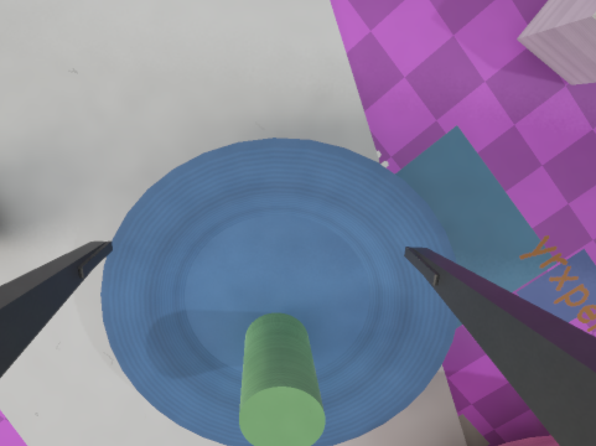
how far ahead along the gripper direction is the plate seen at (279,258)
0.022 m

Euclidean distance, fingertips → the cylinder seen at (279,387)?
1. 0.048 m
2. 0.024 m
1.

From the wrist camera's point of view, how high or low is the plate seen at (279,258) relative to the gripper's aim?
0.015 m down

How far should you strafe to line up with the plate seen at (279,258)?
0.010 m right

